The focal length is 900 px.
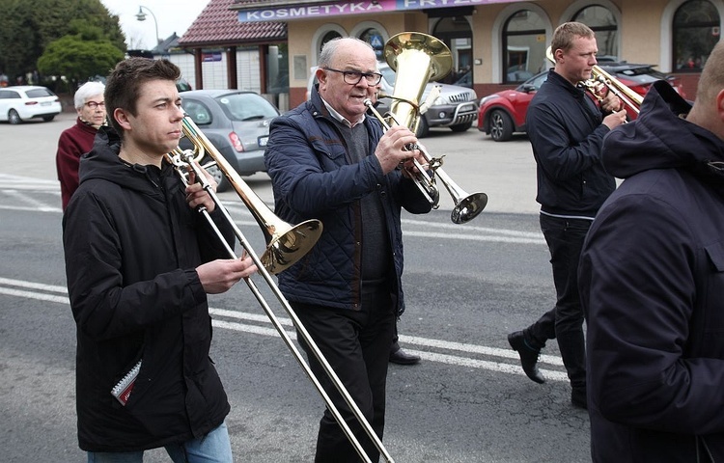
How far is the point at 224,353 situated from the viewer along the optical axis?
6.02 m

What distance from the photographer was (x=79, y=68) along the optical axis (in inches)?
1588

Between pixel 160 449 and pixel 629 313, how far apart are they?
3278 millimetres

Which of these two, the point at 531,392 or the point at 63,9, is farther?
the point at 63,9

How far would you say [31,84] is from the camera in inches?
1842

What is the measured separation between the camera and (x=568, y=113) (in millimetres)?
4648

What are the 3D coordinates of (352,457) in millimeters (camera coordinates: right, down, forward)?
(-36, 885, 3504)

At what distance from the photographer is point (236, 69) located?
116 ft

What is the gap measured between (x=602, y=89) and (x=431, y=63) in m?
1.04

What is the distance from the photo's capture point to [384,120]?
3.96 metres

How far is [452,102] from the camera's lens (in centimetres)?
2084

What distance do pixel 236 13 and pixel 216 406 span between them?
2977cm

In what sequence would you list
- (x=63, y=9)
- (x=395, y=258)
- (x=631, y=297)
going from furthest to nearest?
(x=63, y=9), (x=395, y=258), (x=631, y=297)

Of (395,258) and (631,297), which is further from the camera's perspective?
(395,258)

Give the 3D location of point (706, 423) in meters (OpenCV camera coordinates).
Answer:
(0.74, 0.42, 1.94)

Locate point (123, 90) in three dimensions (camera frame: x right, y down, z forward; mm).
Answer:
(-756, -447, 2836)

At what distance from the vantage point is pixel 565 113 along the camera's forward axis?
4.64 metres

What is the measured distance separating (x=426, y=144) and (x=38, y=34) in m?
31.0

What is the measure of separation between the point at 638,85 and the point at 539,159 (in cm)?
1303

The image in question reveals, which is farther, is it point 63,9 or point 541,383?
point 63,9

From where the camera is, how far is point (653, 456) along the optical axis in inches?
80.0

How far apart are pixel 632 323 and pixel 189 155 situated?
1.59 m

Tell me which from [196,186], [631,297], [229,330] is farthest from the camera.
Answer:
[229,330]
